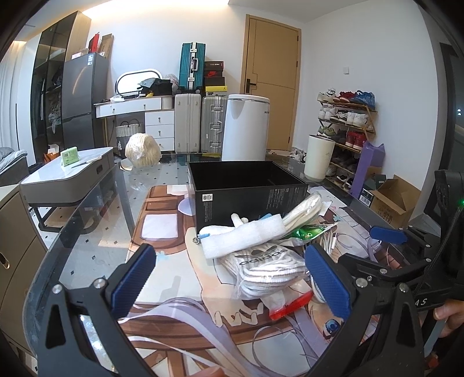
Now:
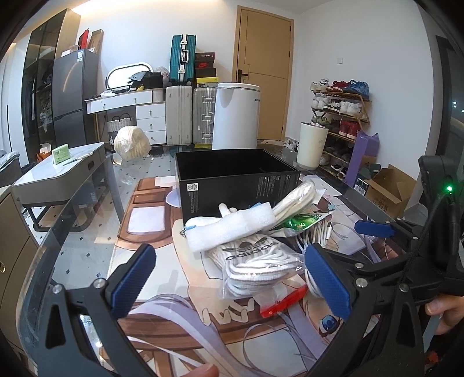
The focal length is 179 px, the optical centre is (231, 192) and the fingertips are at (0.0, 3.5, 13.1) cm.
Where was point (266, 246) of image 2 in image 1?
[276, 253]
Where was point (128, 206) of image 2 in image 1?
[141, 212]
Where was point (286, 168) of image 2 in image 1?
[295, 181]
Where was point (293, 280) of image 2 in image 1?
[300, 286]
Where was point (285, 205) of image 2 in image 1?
[294, 216]
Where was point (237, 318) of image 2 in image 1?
[247, 320]
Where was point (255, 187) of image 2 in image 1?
[266, 199]
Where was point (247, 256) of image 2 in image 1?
[259, 262]
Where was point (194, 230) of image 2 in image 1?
[209, 238]
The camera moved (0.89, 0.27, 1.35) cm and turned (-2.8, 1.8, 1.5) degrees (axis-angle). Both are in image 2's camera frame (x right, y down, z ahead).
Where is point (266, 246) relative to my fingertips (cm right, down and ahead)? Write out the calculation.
In image 1: (276, 253)
Lens distortion: small
With the camera's turn undone = (276, 253) rotated by (2.8, -1.8, -1.5) degrees = (271, 242)
Disparity in x = 271 - 266 = 5 px, too small to triangulate
Depth ≈ 13.9 cm
Right of the camera ≈ 2.8 cm
Down from the camera ≈ 4.4 cm
From the fingertips = (right, down, depth) - fingertips = (2.8, 4.4, 13.9) - (0.0, 3.5, 13.1) = (2.8, 0.9, 0.8) cm
Would closing now pinch that exact spot? maybe
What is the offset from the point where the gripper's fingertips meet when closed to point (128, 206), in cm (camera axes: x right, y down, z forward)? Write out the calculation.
In image 1: (141, 212)
Lens distortion: too large to triangulate
Depth ≈ 27.0 cm
Right of the camera ≈ -17.6 cm
Down from the camera ≈ 2.3 cm
From the fingertips = (right, down, depth) - fingertips = (-17.6, 2.3, 27.0) - (0.0, 3.5, 13.1) = (-17.6, -1.2, 13.9) cm
Would closing now pinch that exact spot? no
